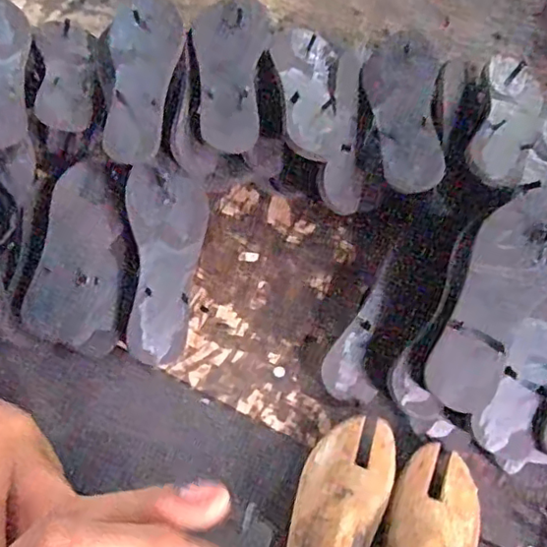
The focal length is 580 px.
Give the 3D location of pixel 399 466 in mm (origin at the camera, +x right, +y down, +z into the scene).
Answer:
(122, 186, 563)

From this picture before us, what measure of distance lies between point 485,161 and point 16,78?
0.576 meters

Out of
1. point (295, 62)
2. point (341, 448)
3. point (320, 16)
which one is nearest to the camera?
point (341, 448)

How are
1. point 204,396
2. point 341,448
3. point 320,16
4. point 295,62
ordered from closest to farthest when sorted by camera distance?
point 341,448, point 204,396, point 295,62, point 320,16

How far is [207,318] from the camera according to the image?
0.678 metres

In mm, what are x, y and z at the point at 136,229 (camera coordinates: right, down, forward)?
(-153, -49, 647)

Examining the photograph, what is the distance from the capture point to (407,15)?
0.951 m

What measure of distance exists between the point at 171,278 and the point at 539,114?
472 millimetres

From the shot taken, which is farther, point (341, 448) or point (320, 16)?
point (320, 16)

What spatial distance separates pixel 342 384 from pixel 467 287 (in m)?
0.158

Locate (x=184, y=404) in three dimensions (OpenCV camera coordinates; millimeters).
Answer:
(-95, 140, 621)

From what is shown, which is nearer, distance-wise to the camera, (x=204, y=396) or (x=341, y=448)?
(x=341, y=448)

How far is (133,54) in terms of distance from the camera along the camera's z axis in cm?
70.2

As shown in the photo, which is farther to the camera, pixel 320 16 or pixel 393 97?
pixel 320 16

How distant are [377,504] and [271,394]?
160 mm

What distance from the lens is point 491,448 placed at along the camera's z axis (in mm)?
543

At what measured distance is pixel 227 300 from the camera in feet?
2.259

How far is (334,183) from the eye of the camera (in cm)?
66.1

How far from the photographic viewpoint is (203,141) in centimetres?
66.3

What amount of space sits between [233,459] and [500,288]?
12.33 inches

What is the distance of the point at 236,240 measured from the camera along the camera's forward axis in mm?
725

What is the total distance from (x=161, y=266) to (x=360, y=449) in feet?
0.925

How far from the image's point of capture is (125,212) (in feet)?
2.137
